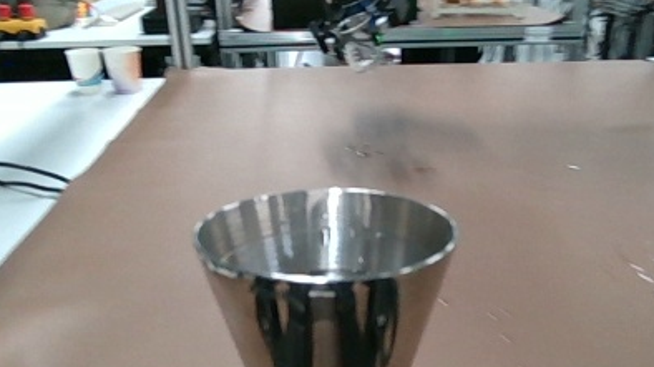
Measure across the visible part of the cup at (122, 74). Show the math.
Physical span ≈ 9.0 cm
Edge pixels: (122, 47), (122, 92)
Apparent span = 92 − 47 = 45 px
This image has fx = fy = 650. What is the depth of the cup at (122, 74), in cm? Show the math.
Distance from the camera = focal length × physical span ÷ apparent span = 650 × 9.0 ÷ 45 = 130.0 cm
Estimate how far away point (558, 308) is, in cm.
56.4
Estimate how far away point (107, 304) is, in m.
0.574
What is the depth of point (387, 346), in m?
0.104
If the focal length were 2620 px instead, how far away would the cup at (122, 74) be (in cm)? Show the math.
Distance from the camera = focal length × physical span ÷ apparent span = 2620 × 9.0 ÷ 45 = 524.0 cm
